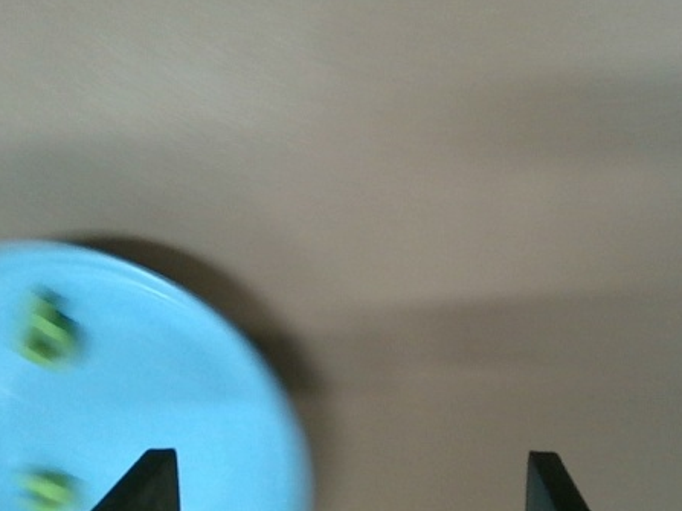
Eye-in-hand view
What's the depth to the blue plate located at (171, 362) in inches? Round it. 11 in
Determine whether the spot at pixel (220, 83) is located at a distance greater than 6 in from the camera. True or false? True
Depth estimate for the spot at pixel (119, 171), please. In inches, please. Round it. 10 in
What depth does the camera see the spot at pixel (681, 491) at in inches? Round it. 10 in
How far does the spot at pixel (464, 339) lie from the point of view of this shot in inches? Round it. 10 in
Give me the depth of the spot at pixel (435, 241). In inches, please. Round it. 10 in
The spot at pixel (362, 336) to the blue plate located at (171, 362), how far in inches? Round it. 3 in
